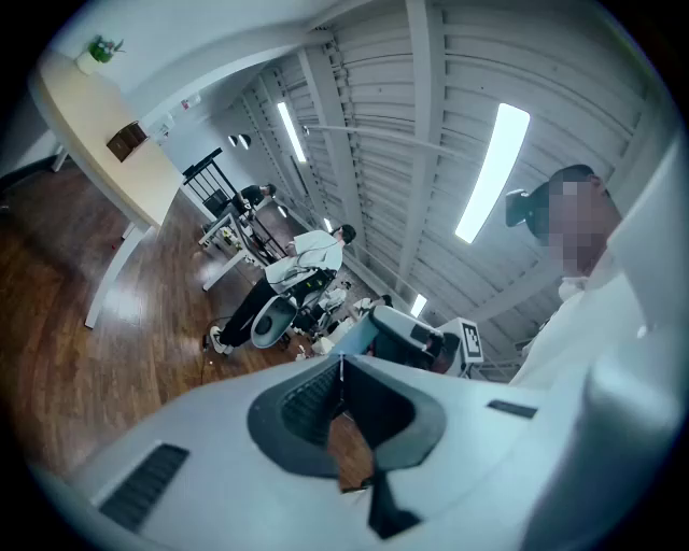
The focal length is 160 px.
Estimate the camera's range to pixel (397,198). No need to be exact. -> around 239 cm
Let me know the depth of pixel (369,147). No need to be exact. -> around 202 cm
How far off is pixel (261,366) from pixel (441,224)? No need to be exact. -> around 288 cm
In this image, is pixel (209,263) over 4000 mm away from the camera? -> nope
